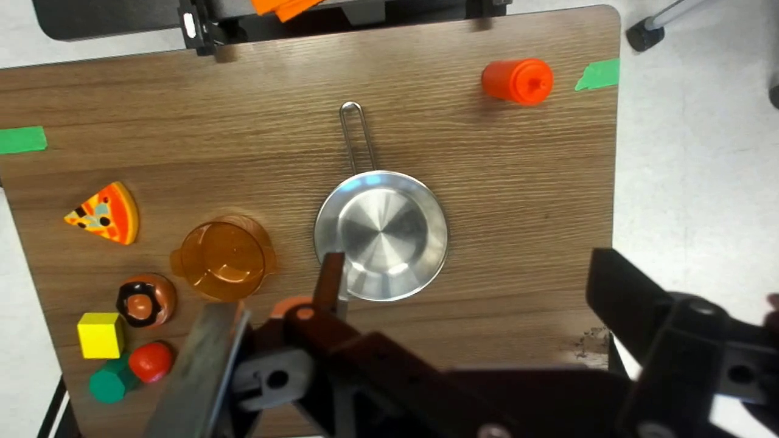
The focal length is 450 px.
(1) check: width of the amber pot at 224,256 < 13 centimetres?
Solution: Yes.
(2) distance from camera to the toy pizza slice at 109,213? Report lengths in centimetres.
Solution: Roughly 45.0 centimetres.
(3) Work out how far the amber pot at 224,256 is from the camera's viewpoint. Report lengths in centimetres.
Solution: The camera is 47.1 centimetres from the amber pot at 224,256.
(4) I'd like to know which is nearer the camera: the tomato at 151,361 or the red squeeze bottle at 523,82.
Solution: That's the red squeeze bottle.
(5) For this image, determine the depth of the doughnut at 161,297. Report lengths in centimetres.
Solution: Roughly 46.9 centimetres from the viewpoint.
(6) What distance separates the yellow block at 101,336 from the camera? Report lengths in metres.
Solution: 0.478 metres.
